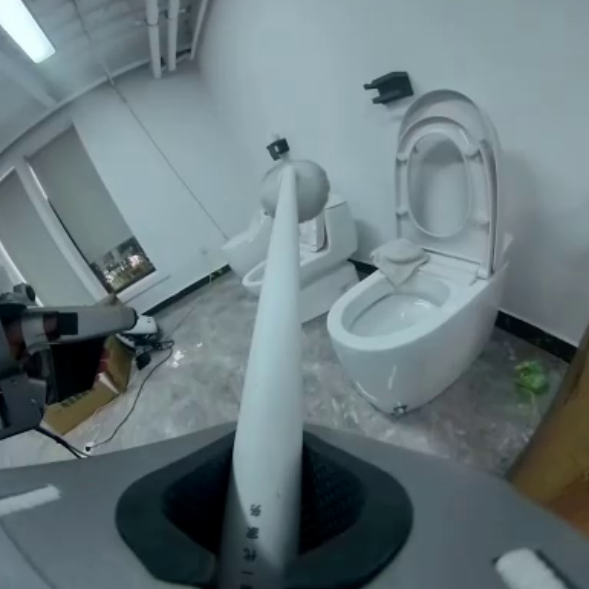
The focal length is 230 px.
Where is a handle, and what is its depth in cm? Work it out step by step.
Pixel: (268, 366)
Edges: (239, 410), (300, 417)
Size in pixels = √((300 - 239)² + (417 - 410)²) = 61 px
Actual size ≈ 2.3 cm
Distance = focal length × actual size / size in pixels = 230 × 2.3 / 61 = 8.7 cm
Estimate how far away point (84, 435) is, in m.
1.313
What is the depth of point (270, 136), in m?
1.619
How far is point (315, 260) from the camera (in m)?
1.252
